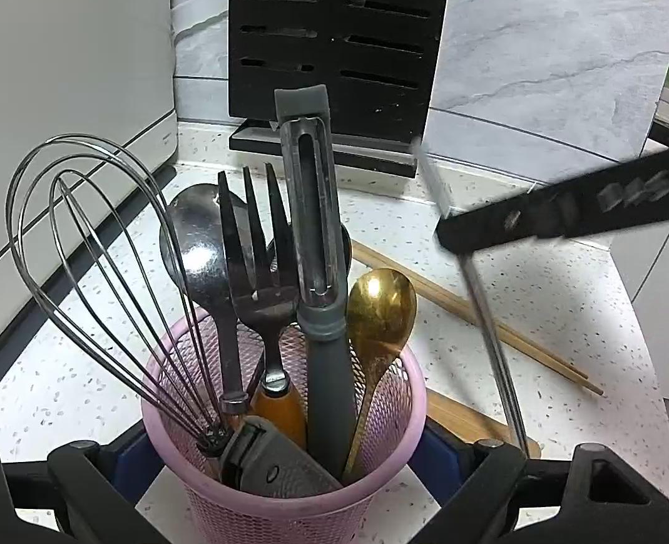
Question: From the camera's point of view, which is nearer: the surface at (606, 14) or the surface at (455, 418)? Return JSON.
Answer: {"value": "surface at (455, 418)"}

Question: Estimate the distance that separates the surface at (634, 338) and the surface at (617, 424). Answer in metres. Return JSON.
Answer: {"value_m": 0.093}

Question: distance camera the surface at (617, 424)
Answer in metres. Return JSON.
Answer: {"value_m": 0.202}

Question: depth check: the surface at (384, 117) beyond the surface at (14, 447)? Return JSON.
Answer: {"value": true}

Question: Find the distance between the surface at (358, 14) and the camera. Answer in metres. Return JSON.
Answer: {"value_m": 0.225}

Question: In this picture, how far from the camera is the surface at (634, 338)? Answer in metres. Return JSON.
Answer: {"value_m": 0.267}

